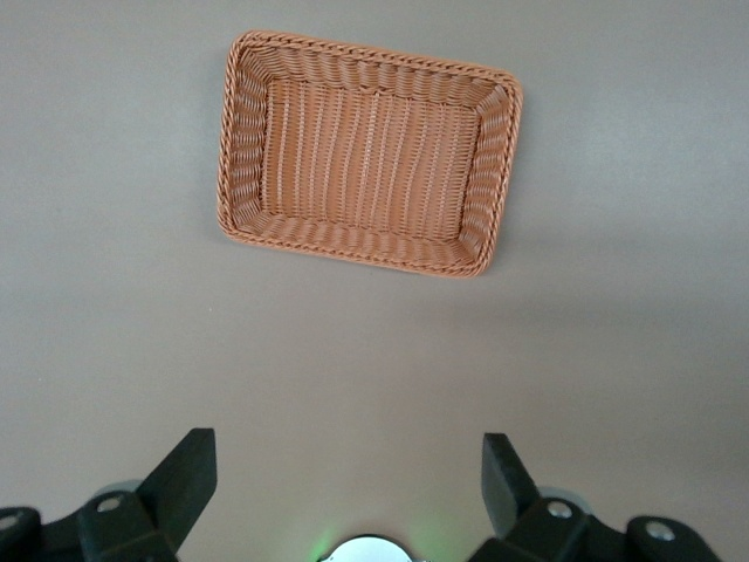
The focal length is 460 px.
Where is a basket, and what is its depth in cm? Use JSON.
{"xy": [365, 155], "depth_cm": 59.4}
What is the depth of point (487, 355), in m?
0.652
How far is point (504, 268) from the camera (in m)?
0.623
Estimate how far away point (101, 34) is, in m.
0.573
